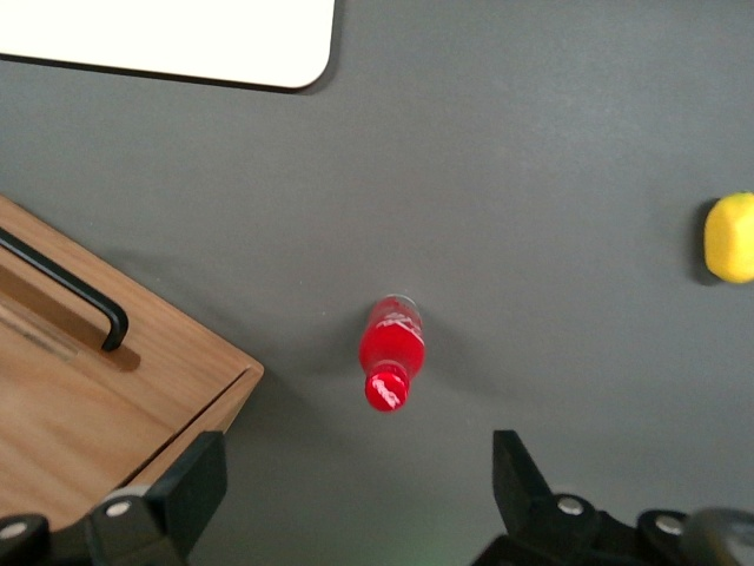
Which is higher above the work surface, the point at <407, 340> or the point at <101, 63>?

The point at <407, 340>

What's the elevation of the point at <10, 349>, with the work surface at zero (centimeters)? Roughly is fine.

Approximately 19 cm

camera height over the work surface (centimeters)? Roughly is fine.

Approximately 45 cm

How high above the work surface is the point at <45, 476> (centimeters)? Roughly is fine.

Approximately 25 cm

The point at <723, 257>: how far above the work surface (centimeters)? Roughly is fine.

Approximately 4 cm

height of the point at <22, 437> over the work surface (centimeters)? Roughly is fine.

Approximately 24 cm

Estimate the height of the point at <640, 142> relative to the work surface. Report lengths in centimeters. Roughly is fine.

Approximately 0 cm

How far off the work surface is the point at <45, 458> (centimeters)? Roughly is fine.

Approximately 24 cm

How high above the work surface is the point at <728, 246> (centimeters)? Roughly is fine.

Approximately 4 cm

